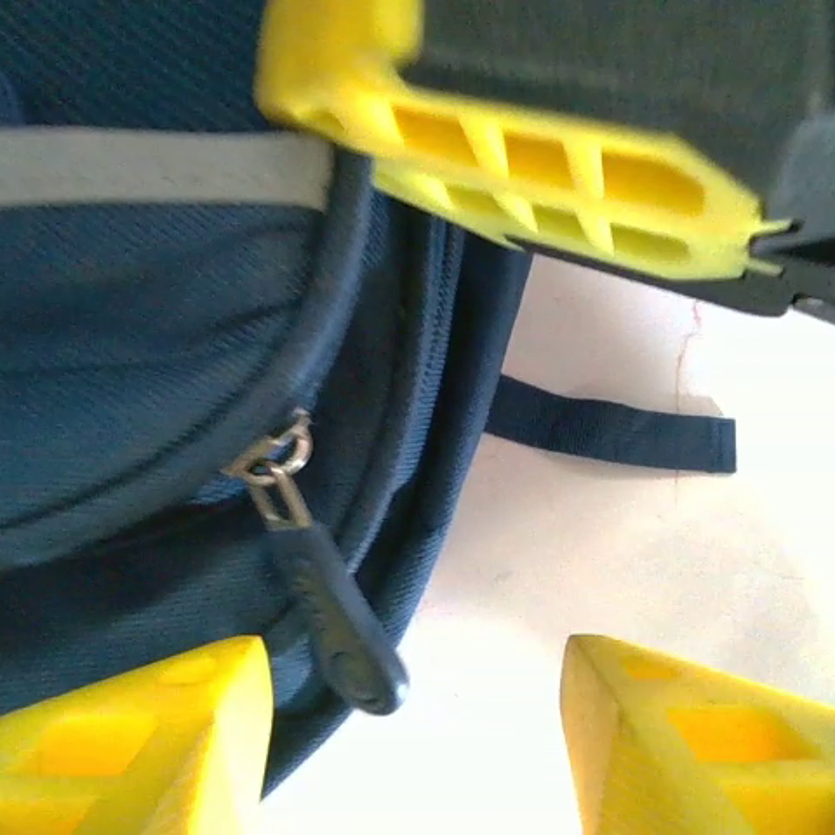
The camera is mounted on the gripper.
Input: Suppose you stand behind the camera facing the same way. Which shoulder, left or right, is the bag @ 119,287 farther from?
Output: right
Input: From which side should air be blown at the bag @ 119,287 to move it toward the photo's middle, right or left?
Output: left
